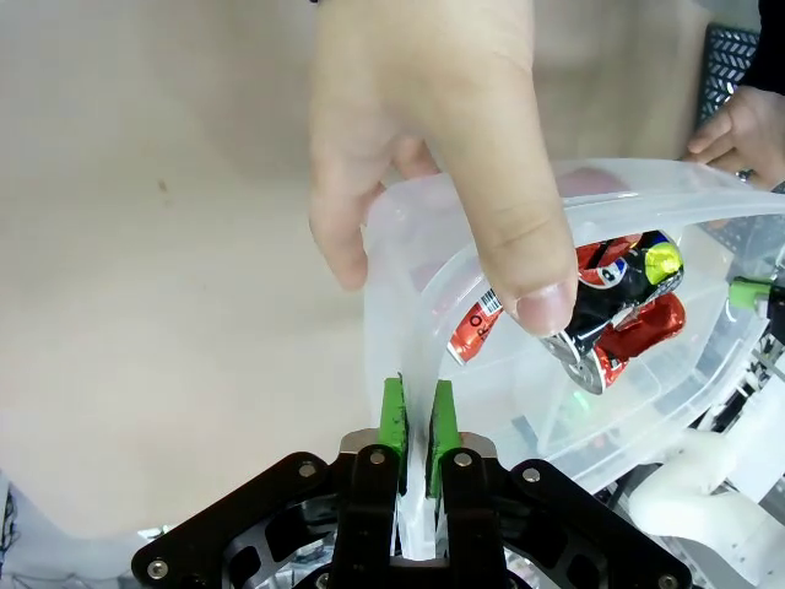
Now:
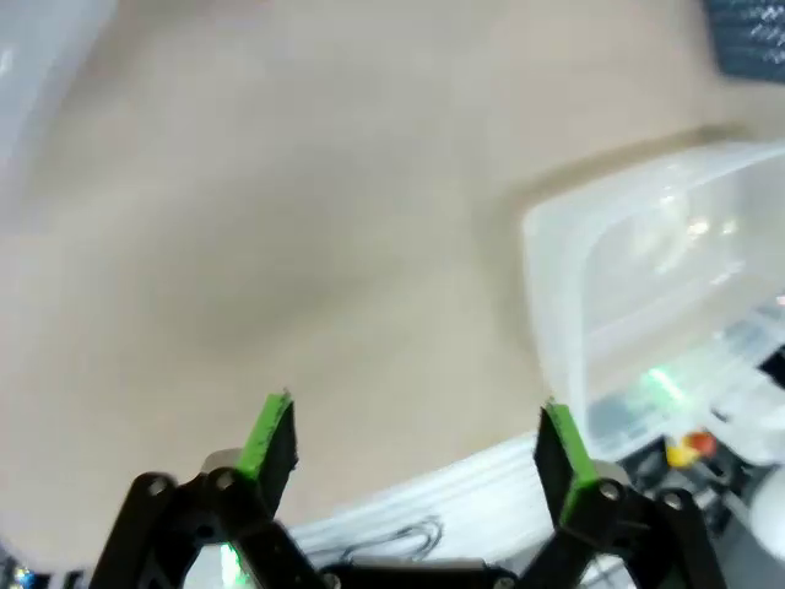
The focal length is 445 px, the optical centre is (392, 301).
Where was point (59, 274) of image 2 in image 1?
[212, 324]
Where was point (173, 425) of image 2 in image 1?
[272, 427]
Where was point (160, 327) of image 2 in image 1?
[289, 364]
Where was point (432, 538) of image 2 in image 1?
hidden
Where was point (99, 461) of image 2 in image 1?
[195, 455]
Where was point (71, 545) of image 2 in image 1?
[129, 518]
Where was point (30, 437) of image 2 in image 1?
[130, 440]
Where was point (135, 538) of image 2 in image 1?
on the gripper
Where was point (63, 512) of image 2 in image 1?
[135, 493]
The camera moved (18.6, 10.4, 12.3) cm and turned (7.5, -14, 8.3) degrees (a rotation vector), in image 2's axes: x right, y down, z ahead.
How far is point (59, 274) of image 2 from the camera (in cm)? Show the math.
In image 1: (212, 324)
Lens distortion: too large to triangulate
Depth by eye ≈ 25.8 cm
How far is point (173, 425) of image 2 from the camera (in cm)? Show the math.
In image 1: (272, 427)
Lens distortion: too large to triangulate
Depth by eye ≈ 32.4 cm
